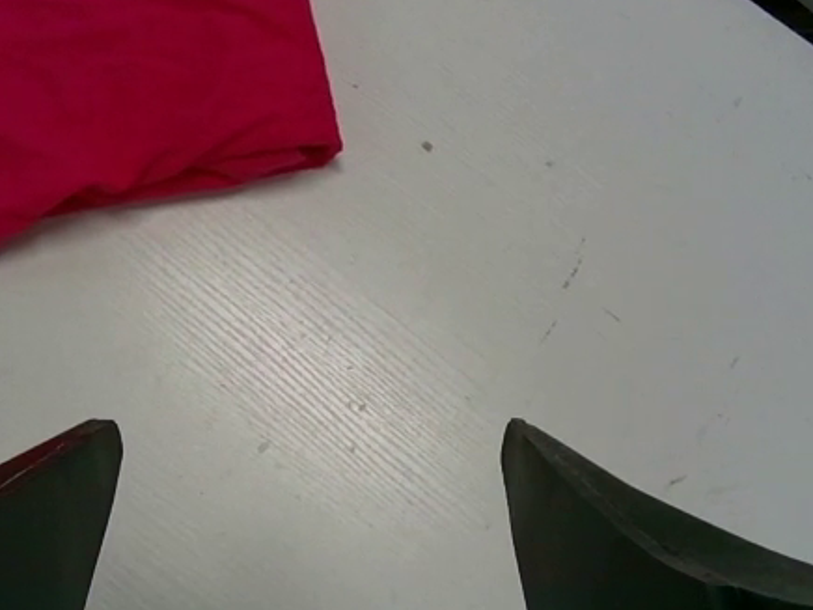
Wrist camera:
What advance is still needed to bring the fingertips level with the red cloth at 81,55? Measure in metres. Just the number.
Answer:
0.28
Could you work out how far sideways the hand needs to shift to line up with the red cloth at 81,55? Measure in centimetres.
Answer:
13 left
